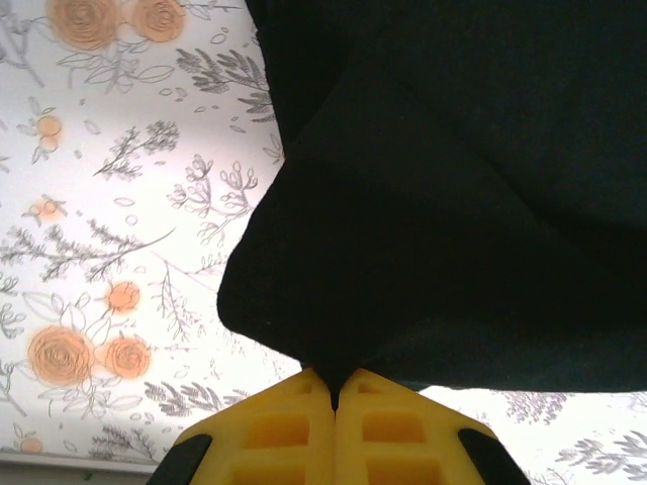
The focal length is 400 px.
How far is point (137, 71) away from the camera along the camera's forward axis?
22.2 centimetres

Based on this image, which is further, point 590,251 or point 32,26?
point 590,251

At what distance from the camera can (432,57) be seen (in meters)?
0.230

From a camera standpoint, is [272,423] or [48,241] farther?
[48,241]

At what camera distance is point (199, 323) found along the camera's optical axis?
0.244 metres

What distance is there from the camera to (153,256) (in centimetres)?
23.7

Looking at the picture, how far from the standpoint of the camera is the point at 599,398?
0.260 m

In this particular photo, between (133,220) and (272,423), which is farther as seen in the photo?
(133,220)

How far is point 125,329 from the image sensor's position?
0.243 metres

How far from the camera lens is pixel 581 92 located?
236mm

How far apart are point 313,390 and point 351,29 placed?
0.686 ft

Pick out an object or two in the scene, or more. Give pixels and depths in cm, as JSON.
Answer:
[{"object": "black t-shirt", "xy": [455, 202], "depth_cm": 23.0}]

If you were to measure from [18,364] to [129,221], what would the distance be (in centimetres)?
11.6

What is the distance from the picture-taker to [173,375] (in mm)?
248

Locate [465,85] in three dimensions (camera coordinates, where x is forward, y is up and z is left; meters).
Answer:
(0.233, 0.094, -0.083)

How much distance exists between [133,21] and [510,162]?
9.20 inches

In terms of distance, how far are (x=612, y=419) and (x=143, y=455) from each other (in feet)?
1.030

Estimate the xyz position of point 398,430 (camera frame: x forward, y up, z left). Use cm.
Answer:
(7.2, -3.5, -1.3)
